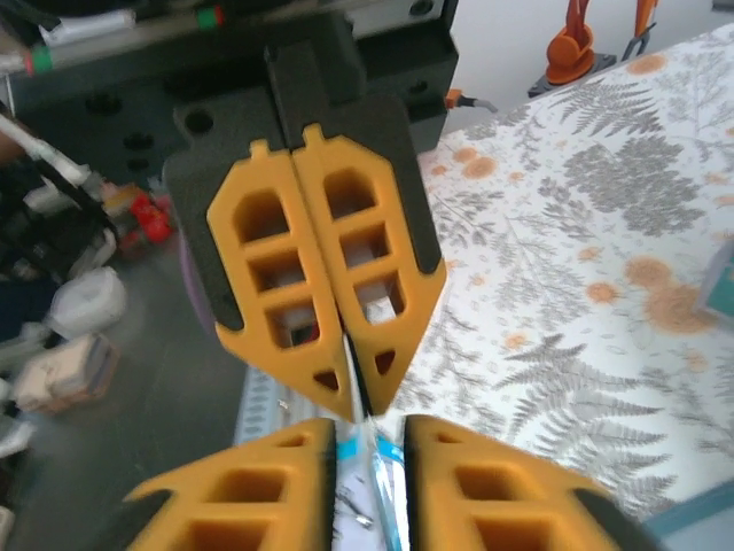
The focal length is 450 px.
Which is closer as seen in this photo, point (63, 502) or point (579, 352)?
point (579, 352)

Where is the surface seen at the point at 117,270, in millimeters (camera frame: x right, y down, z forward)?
(-434, -7, 777)

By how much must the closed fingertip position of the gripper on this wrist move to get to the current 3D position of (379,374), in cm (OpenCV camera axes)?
(0.2, -1.2, 0.8)

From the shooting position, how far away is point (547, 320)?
37.7 centimetres

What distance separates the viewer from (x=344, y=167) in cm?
9.3

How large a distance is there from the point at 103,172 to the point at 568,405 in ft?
1.056

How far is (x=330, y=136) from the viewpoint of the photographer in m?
0.093

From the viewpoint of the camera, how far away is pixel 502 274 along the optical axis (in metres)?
0.428

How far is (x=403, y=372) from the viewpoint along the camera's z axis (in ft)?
0.337

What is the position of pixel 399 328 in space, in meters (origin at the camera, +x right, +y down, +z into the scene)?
(0.007, 0.012, 0.100)

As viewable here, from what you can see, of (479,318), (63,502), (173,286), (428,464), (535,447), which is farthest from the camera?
(173,286)

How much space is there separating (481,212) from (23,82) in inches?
17.82

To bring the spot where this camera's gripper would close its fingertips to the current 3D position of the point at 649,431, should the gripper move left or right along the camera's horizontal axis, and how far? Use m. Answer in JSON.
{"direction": "right", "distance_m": 0.184}

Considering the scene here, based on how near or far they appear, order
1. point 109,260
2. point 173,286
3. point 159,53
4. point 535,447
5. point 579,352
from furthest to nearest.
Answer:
point 109,260 → point 173,286 → point 579,352 → point 535,447 → point 159,53

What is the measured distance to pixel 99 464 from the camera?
1.586 feet

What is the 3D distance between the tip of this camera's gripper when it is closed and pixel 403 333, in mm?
23

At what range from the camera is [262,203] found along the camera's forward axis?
97 millimetres

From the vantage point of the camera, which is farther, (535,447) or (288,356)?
(535,447)

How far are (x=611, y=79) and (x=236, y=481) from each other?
25.42 inches

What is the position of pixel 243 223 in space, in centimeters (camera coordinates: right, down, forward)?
(-2.7, -1.1, 9.7)

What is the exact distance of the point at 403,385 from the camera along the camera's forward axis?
0.395 meters

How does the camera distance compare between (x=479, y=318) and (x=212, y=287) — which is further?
(x=479, y=318)

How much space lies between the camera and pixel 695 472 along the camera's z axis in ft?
0.882

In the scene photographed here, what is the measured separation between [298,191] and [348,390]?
4.5 centimetres

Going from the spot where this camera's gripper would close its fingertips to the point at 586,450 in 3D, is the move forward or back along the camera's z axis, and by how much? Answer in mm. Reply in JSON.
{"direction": "forward", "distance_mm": 207}

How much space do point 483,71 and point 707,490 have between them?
57.5 cm

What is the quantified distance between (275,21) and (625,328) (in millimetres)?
344
